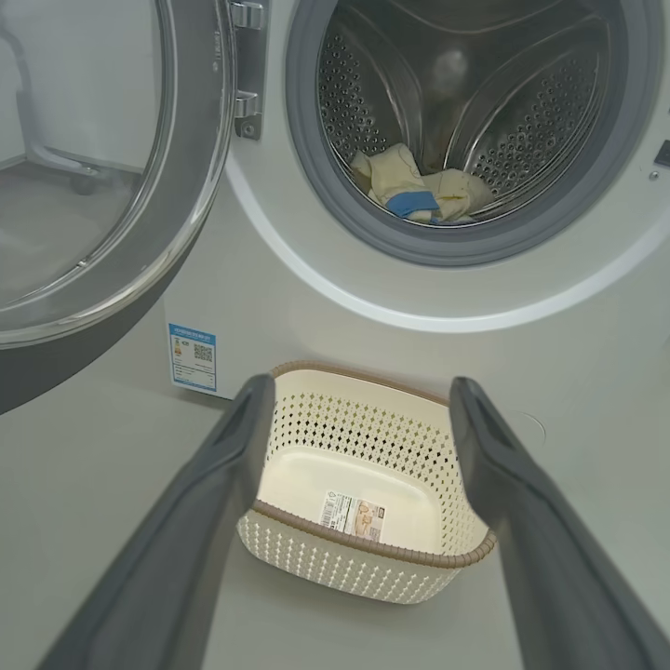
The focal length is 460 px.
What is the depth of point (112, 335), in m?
0.396
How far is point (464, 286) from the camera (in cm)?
51.8
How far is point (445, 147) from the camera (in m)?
0.733
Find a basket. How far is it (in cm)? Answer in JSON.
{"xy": [363, 471], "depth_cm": 62.9}
